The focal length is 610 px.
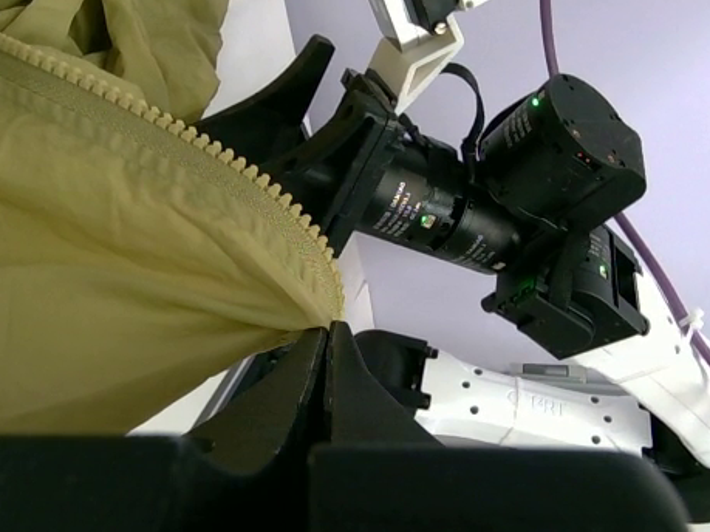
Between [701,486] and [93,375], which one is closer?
[93,375]

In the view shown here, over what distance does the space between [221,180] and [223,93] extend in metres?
0.366

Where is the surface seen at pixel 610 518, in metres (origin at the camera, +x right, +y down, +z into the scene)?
(0.013, 0.013, 0.031)

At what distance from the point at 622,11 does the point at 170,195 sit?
559 millimetres

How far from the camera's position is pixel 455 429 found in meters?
0.497

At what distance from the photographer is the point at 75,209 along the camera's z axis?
0.161 m

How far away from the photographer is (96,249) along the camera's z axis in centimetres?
16.4

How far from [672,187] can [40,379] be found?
0.661 m

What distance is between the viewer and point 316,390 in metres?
0.103

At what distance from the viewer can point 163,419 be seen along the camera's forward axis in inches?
16.61

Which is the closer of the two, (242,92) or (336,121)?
(336,121)

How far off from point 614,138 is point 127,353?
224 millimetres

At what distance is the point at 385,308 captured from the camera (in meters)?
0.876

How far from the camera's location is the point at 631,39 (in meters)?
0.581

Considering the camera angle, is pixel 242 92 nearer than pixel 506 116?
No

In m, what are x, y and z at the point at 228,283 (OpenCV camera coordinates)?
(-0.033, 0.005, 0.158)

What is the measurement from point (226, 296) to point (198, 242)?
0.016m

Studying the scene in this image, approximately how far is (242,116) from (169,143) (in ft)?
0.556

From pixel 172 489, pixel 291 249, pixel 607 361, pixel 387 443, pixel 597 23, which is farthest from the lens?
pixel 597 23

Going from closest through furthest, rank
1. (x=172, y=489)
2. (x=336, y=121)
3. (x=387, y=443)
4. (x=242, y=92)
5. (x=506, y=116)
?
(x=172, y=489), (x=387, y=443), (x=336, y=121), (x=506, y=116), (x=242, y=92)

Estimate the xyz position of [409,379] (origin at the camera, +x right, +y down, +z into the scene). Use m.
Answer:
(0.045, 0.094, 0.505)

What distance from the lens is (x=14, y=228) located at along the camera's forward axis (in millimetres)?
166

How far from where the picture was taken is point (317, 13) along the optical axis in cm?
64.7
